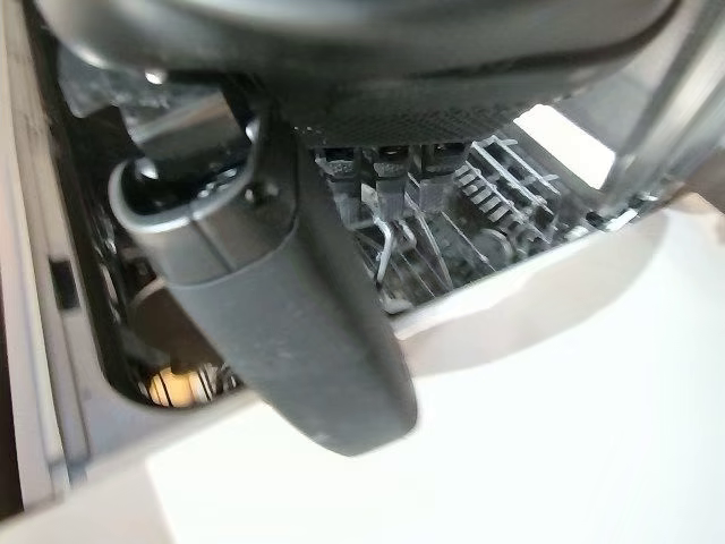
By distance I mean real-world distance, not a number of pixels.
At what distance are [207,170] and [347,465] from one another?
0.413ft

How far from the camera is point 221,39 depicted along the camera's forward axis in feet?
0.144

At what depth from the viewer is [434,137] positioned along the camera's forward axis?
0.228 ft

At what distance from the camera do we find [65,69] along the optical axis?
0.154 feet

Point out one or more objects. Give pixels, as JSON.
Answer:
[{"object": "wire rack", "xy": [477, 217]}]

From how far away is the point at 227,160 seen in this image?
48 mm

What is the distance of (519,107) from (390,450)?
5.22 inches

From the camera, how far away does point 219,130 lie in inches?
1.85

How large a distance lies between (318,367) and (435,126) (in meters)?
0.050

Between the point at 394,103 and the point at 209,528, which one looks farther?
the point at 209,528

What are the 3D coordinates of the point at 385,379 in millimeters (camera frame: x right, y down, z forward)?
(5, 21, 77)

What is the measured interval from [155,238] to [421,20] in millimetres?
46

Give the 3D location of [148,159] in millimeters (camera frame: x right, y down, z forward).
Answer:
(-31, -18, 50)

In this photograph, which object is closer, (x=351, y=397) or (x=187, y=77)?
(x=187, y=77)

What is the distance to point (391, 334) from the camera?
3.11 inches

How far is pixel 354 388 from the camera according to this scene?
2.80 inches

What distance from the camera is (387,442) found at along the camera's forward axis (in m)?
0.090

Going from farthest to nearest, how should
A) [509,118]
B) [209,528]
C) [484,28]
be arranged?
[209,528] > [509,118] > [484,28]
